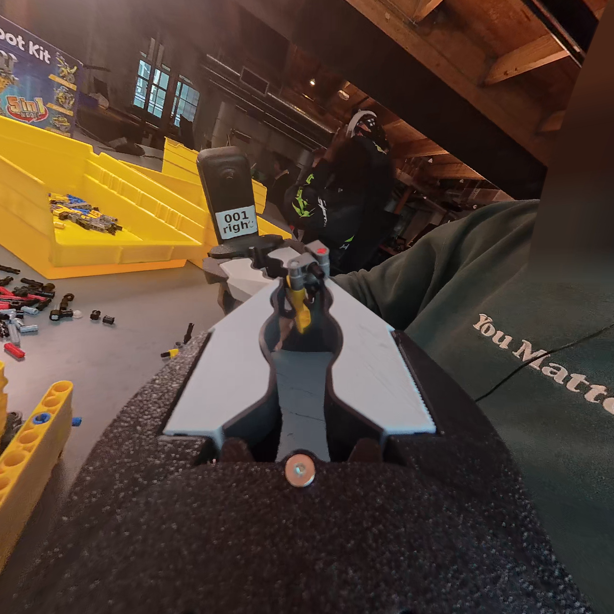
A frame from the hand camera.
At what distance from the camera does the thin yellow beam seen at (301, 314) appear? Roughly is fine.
about 6 in
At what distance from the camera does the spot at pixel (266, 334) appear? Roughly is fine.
about 4 in
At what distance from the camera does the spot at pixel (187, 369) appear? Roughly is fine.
about 3 in
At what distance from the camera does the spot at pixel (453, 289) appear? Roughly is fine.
about 11 in
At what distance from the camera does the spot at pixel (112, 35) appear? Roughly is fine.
about 125 in
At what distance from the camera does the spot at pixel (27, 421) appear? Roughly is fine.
about 4 in
